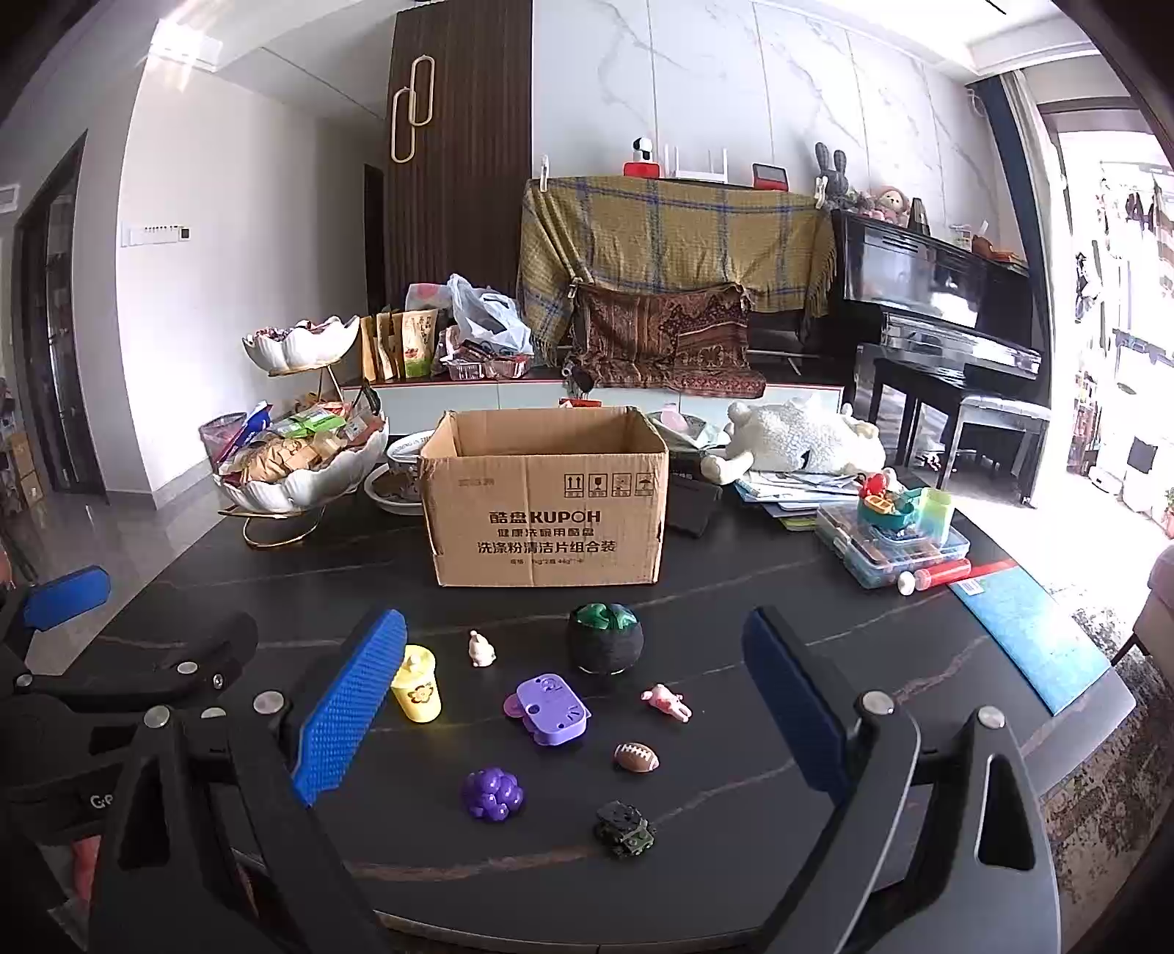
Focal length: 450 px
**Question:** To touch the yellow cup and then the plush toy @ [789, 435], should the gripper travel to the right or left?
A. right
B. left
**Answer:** A

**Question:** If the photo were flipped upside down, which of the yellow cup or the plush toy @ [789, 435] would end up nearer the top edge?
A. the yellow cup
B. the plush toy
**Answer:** A

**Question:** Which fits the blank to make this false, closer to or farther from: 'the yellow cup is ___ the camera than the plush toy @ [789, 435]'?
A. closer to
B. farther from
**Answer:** B

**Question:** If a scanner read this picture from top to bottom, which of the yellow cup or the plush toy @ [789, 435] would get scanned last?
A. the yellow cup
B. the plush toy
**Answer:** A

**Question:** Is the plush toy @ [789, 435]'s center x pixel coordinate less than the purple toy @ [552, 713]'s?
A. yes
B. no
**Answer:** B

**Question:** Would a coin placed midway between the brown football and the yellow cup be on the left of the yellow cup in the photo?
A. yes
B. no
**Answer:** B

